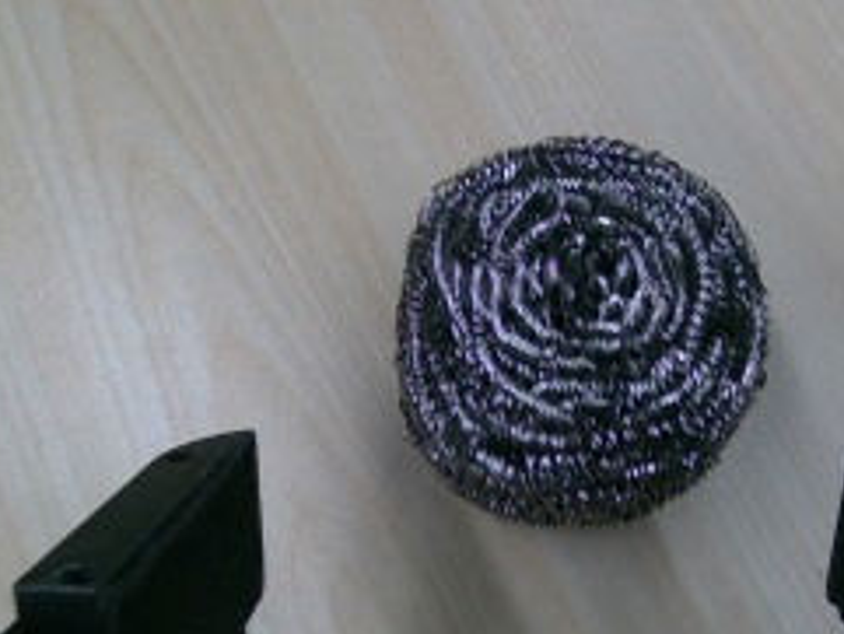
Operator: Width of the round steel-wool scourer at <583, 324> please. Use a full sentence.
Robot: The physical width of the round steel-wool scourer at <583, 324> comes out to 5.4 centimeters.
